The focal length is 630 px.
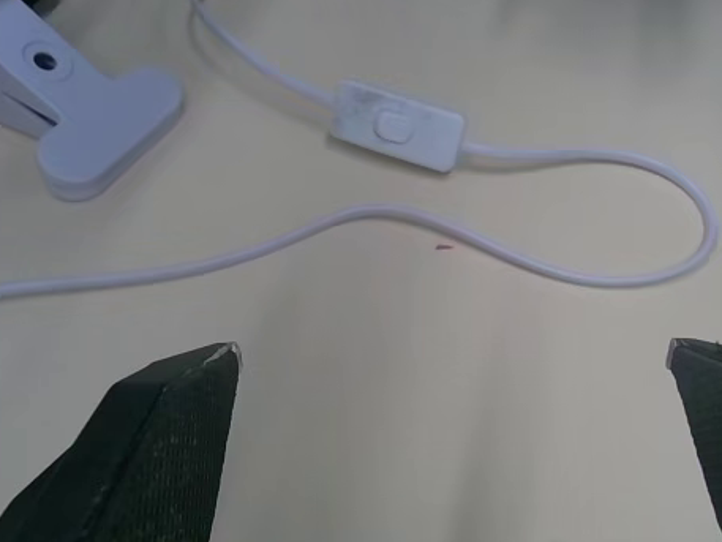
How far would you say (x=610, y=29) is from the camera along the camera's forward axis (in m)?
0.345

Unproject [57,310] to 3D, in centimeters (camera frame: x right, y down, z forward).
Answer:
(-10.7, 1.4, 22.7)

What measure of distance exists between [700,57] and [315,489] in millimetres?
305

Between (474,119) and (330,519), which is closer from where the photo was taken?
(330,519)

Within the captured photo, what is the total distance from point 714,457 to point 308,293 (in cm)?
16.6

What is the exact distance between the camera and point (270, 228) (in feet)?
0.830

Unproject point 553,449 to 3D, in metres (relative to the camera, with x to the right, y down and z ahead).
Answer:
(0.063, 0.059, 0.198)

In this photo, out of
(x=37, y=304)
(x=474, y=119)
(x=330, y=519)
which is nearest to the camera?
(x=330, y=519)

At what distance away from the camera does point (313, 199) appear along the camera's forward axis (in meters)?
0.263

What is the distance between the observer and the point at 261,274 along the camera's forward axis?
0.784 ft

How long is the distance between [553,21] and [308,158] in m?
0.174

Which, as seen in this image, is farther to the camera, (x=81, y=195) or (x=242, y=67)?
(x=242, y=67)

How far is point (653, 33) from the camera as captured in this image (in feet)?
1.123

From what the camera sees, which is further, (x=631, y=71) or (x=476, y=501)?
(x=631, y=71)

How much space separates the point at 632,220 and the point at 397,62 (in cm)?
14.2

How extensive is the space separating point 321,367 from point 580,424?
0.090 meters

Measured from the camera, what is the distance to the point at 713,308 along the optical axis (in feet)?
0.761

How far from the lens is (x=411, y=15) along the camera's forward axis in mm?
346

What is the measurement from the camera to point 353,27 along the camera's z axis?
13.26 inches

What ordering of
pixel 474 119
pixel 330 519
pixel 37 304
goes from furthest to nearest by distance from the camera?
1. pixel 474 119
2. pixel 37 304
3. pixel 330 519

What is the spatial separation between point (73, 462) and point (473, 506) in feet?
0.480

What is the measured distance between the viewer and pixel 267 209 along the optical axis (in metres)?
0.259

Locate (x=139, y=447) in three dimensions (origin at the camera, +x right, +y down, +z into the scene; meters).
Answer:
(-0.024, 0.019, 0.068)
